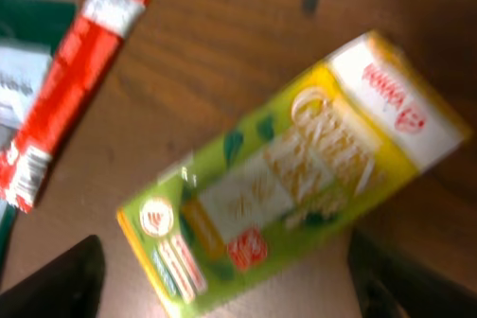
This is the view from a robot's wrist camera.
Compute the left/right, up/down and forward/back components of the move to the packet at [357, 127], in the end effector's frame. Right 5.3 cm; up 2.9 cm; forward 3.8 cm
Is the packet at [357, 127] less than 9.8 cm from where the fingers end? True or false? True
